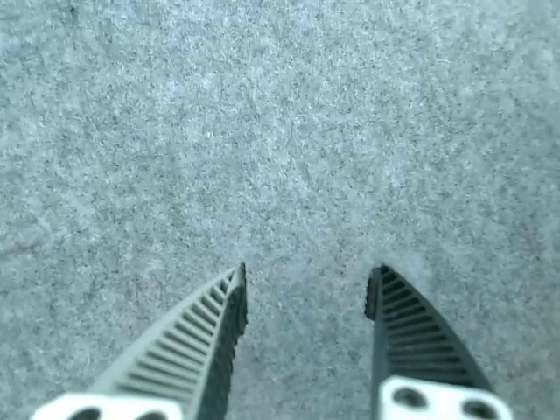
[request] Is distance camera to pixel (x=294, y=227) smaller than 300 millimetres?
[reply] yes
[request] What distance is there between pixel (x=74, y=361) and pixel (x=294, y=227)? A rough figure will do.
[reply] 111 millimetres
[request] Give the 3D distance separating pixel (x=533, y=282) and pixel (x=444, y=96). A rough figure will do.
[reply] 99 millimetres
